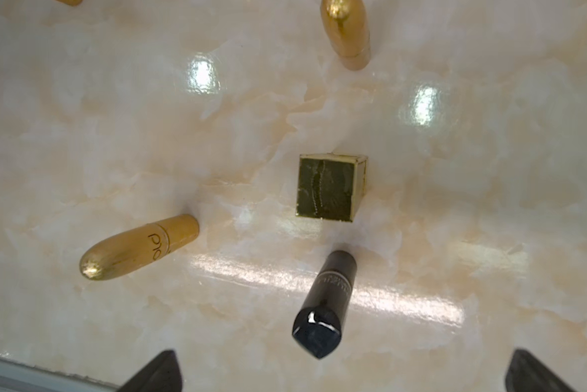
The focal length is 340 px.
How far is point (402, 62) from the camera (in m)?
0.195
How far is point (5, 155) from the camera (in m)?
0.232
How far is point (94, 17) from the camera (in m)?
0.217
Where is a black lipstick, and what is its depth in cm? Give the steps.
Pixel: (327, 300)
Edges: (308, 293), (346, 312)
Apparent span = sqrt((346 - 308)**2 + (312 - 293)**2) = 42 px
Actual span ~ 1.9 cm
Distance = focal length * actual span / apparent span = 340 * 1.9 / 42 = 15.4 cm
